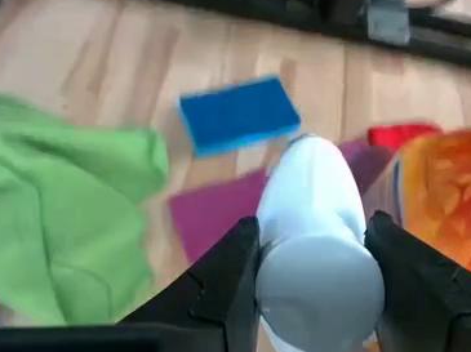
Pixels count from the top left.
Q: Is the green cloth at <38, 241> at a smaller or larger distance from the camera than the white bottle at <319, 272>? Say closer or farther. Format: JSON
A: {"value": "farther"}
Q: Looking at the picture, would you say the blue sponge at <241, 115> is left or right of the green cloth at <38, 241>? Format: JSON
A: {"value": "right"}
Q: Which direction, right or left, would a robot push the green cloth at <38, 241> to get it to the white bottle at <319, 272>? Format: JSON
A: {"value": "right"}
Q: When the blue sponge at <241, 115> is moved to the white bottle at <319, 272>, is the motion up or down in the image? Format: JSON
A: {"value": "down"}
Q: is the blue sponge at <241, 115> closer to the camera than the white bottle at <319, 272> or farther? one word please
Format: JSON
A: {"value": "farther"}
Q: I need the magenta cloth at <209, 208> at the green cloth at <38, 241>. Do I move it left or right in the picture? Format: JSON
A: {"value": "left"}
